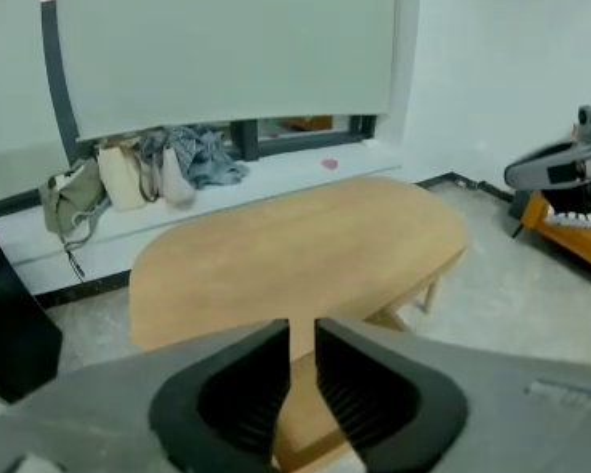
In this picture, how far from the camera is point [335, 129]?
Approximately 172.1 centimeters.

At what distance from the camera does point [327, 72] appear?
Approximately 104.7 centimeters.

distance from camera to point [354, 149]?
Approximately 143.6 centimeters.

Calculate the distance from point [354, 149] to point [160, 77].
Approximately 115.3 centimeters.

